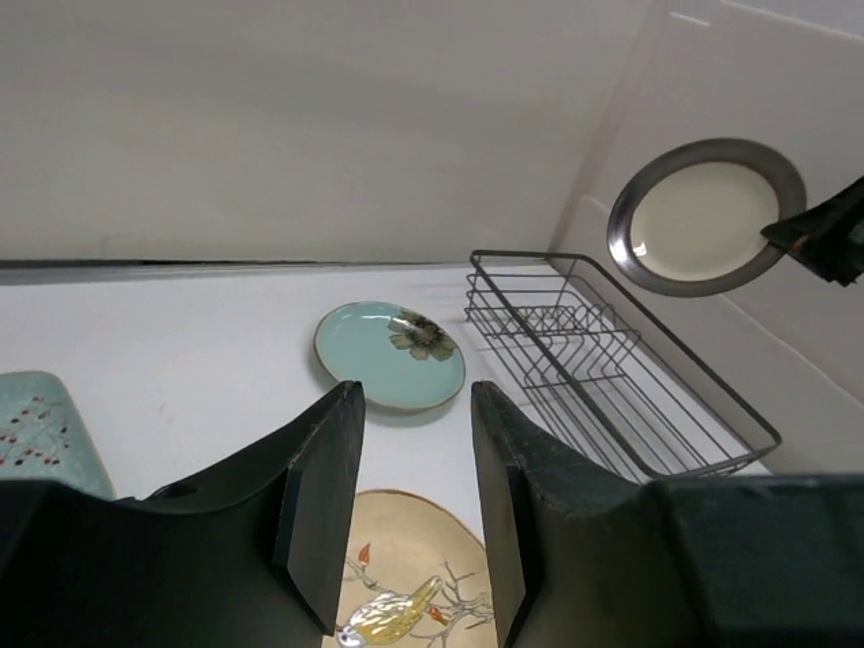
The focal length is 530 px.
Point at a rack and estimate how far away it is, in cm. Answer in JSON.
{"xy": [610, 381], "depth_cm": 82.4}
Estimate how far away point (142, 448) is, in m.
0.480
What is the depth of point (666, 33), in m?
0.874
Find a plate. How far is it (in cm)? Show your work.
Pixel: (382, 344)
Edges: (329, 313), (453, 396)
Span in pixels = √((453 − 329)² + (396 − 313)²) = 149 px
Physical span ≈ 19.6 cm
Depth = focal length × physical span / span in pixels = 530 × 19.6 / 149 = 69.7 cm
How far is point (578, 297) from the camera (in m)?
1.017
